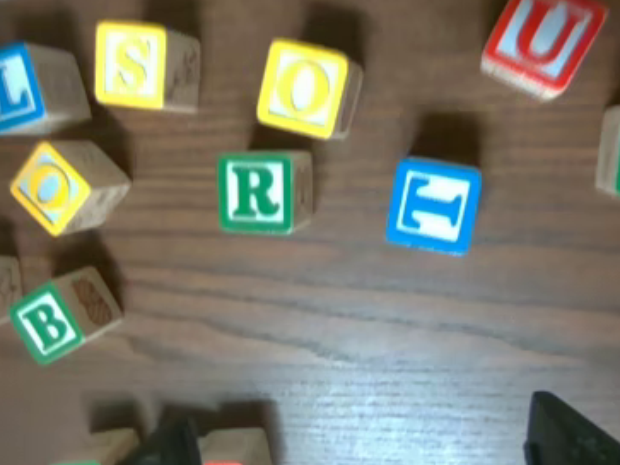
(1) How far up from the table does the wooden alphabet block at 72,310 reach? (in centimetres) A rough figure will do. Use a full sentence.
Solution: As it sits, the wooden alphabet block at 72,310 is 3 centimetres tall.
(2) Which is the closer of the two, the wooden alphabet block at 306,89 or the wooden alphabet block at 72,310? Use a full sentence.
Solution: Of the wooden alphabet block at 306,89 and the wooden alphabet block at 72,310, the lower depth value goes to the wooden alphabet block at 306,89.
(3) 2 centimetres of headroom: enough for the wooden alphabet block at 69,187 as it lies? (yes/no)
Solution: no
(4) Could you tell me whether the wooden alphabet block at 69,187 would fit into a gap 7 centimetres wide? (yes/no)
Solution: yes
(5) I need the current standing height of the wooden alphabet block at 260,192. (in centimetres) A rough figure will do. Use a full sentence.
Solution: As it sits, the wooden alphabet block at 260,192 is 3 centimetres tall.
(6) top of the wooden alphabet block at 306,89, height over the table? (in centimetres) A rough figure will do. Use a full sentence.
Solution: Measured up from the table, the highest point of the wooden alphabet block at 306,89 is at 3 centimetres.
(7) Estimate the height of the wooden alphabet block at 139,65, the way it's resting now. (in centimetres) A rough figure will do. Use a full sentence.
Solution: As it sits, the wooden alphabet block at 139,65 is 3 centimetres tall.
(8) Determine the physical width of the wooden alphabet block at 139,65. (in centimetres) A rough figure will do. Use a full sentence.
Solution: The width of the wooden alphabet block at 139,65 is 4 centimetres.
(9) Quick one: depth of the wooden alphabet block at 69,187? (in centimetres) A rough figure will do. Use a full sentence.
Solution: The range from the camera to the wooden alphabet block at 69,187 is 23 centimetres.
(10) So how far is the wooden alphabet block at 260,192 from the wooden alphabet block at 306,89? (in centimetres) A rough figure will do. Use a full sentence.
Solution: Taking depth into account, the wooden alphabet block at 260,192 and the wooden alphabet block at 306,89 are 4 centimetres apart.
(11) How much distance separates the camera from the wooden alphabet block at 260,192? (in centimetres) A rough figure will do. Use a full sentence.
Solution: The range from the camera to the wooden alphabet block at 260,192 is 21 centimetres.
